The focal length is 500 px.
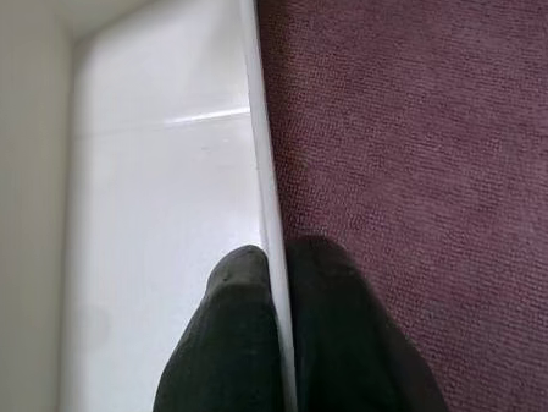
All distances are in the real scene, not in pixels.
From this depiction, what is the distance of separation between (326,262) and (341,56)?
82mm

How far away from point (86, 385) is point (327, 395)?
8.6 centimetres

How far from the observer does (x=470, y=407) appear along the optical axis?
4.07 inches

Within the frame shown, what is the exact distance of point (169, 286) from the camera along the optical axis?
0.420ft

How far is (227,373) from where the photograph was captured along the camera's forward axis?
0.194ft

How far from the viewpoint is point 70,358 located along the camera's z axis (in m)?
0.12

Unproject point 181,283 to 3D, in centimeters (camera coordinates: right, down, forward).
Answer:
(-2.4, 2.0, 12.7)

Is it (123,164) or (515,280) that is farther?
(123,164)

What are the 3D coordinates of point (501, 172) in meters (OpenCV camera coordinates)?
(0.054, -0.008, 0.123)

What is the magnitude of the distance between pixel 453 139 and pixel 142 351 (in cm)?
9.5

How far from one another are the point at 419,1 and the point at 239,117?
2.36 inches

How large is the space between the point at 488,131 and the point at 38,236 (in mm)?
120

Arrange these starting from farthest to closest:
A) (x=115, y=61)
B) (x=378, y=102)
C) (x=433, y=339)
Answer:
(x=115, y=61)
(x=378, y=102)
(x=433, y=339)

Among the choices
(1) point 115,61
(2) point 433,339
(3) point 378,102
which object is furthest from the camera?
(1) point 115,61

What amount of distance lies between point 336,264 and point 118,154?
0.319 ft

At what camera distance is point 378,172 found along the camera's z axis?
127 mm

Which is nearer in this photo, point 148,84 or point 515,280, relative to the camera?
point 515,280

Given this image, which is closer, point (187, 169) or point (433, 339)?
point (433, 339)

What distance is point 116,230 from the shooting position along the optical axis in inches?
5.55

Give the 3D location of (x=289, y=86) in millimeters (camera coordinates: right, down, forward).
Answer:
(4, -33, 141)

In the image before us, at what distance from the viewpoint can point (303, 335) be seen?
66mm

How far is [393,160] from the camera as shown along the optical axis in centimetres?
12.8

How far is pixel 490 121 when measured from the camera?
12.9 centimetres
